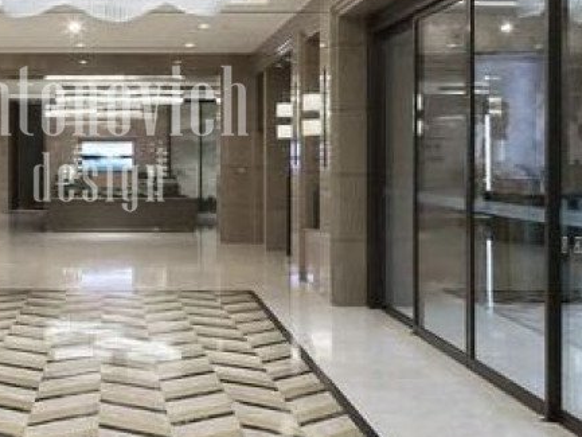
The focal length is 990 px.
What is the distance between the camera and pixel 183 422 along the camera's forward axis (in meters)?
5.28

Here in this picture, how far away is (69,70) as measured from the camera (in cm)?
1479

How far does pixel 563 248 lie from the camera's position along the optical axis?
18.2ft

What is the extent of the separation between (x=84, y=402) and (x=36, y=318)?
292 cm

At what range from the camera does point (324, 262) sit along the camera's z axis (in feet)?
31.5

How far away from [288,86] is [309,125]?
4.15 m

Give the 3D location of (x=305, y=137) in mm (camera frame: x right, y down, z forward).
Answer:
(69, -872, 10656)

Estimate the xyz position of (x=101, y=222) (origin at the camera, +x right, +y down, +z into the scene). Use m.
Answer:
(-3.61, 0.07, 18.05)

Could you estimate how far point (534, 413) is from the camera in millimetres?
5642

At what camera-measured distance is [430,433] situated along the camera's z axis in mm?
5152

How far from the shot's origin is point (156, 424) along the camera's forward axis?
5.22 metres

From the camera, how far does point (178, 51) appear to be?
14411mm

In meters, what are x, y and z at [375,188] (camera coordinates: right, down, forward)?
(0.67, -0.29, 9.23)

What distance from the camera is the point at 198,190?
65.5 ft

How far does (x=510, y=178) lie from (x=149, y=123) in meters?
14.2

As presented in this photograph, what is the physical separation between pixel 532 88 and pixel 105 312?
442 cm

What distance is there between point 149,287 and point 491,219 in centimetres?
483

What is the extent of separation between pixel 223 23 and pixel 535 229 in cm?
638
